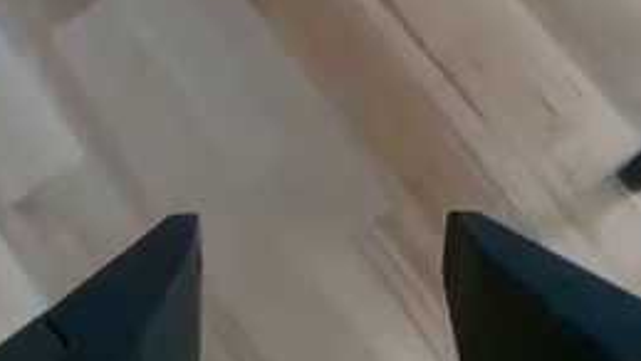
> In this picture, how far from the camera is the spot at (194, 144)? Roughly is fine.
0.31 metres
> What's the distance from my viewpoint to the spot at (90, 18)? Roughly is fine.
0.32 metres
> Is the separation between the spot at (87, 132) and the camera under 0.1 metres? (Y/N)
N
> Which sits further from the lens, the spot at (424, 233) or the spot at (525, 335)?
the spot at (424, 233)
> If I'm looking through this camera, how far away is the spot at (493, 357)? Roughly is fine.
0.09 metres
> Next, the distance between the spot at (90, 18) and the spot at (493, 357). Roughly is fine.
0.26 metres
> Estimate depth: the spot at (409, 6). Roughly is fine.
0.33 metres
